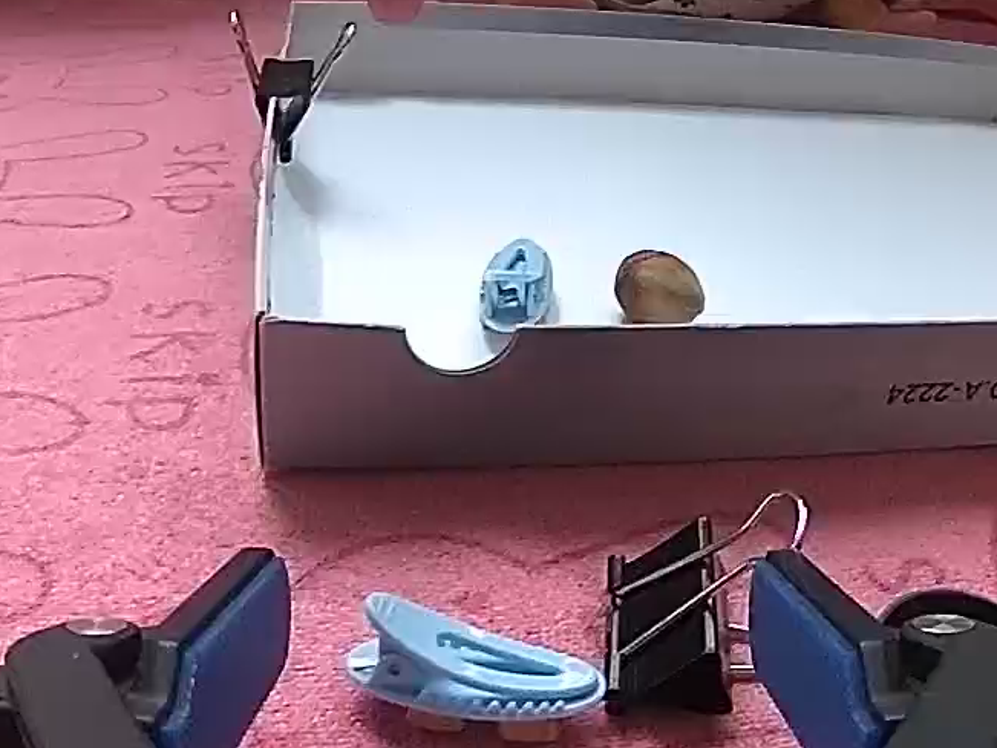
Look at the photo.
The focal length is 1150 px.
The longest side of the blue clip seen at 428,659 is approximately 3.4cm.
The black metal binder clip seen at 666,626 appears at a camera distance of 17.7cm.
